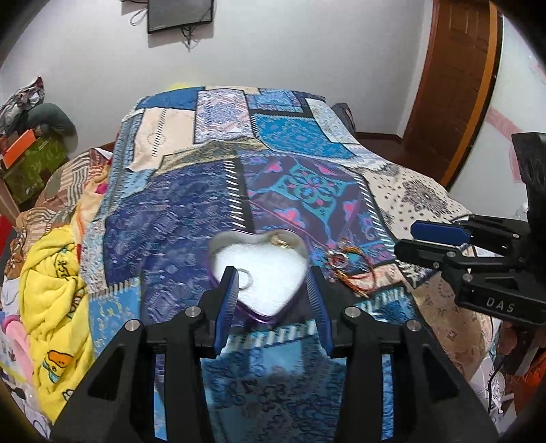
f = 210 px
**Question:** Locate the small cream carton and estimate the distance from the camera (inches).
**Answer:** small cream carton not found

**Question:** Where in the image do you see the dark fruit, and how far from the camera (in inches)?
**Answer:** dark fruit not found

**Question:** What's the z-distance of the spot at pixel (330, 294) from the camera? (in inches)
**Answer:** about 3.6 inches

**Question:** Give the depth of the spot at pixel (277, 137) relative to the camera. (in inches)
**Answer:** about 21.7 inches

